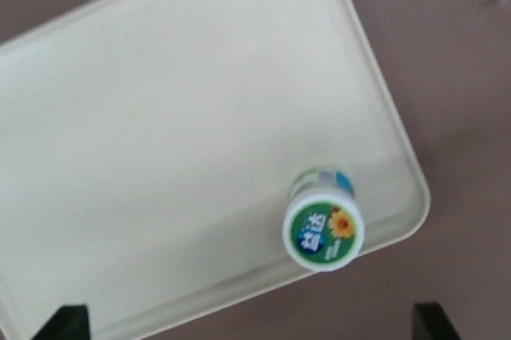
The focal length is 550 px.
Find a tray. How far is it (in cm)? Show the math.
Location: (116, 148)
Edges: (94, 1), (235, 303)
Size in the image = √((235 − 94)² + (303 − 1)²) = 333 px
Real size ≈ 27.3 cm
Depth = focal length × real size / size in the image = 550 × 27.3 / 333 = 45.1 cm
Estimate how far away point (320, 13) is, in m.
0.423
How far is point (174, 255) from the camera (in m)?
0.461
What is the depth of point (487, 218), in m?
0.443
